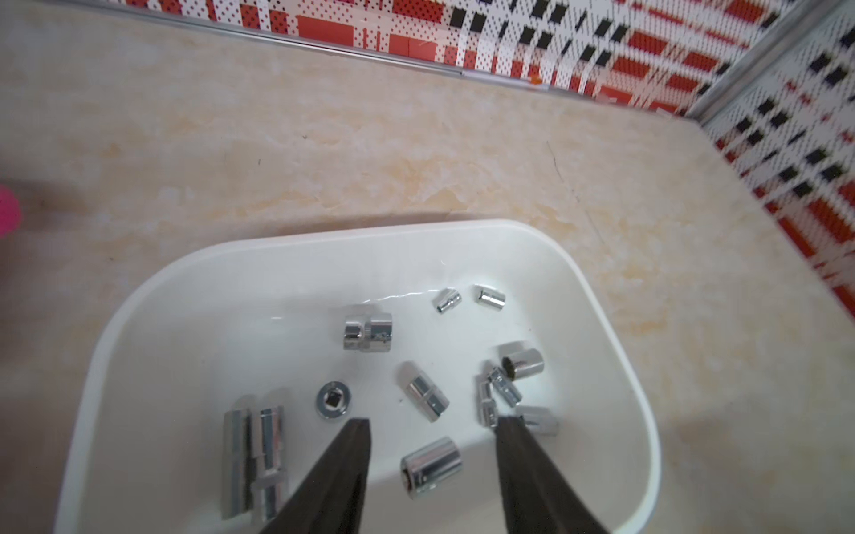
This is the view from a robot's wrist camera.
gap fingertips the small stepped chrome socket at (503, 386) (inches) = 5.1
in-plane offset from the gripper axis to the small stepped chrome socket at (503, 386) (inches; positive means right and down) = 2.0, 3.1
